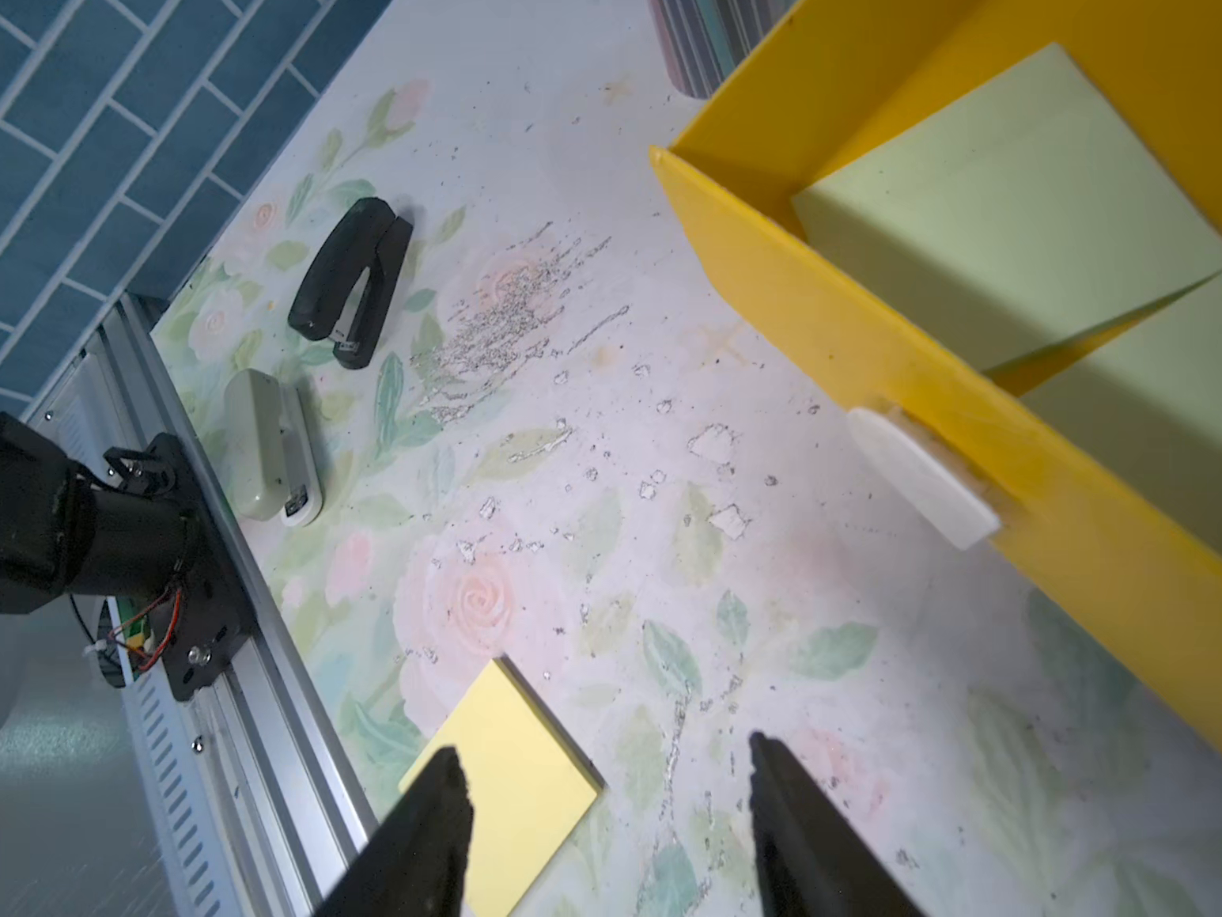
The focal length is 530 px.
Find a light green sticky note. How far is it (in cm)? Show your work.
Pixel: (1011, 222)
Opposite edges: (941, 110), (1075, 336)
Size in pixels = sqrt((1075 - 941)**2 + (336 - 110)**2) = 263 px
True size ~ 7.4 cm
Distance from the camera = focal length * true size / size in pixels = 530 * 7.4 / 263 = 14.9 cm
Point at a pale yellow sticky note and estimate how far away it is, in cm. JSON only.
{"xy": [531, 786], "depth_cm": 24.2}
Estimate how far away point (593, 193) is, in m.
0.33
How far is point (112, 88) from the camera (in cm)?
45.0
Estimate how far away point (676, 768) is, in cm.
22.5
